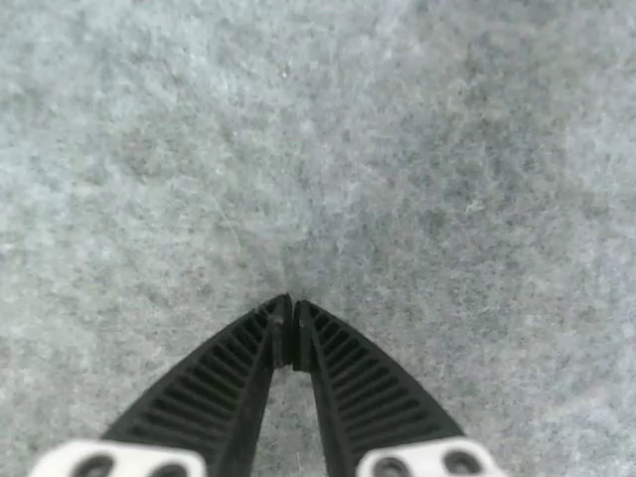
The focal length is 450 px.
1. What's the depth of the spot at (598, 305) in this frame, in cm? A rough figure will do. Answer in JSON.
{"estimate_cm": 13}
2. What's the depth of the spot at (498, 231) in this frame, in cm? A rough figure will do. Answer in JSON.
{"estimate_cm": 13}
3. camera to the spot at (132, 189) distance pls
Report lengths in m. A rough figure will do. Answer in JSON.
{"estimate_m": 0.11}
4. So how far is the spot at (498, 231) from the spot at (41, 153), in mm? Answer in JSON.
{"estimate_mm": 119}
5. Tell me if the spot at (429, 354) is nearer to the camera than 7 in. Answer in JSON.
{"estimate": true}
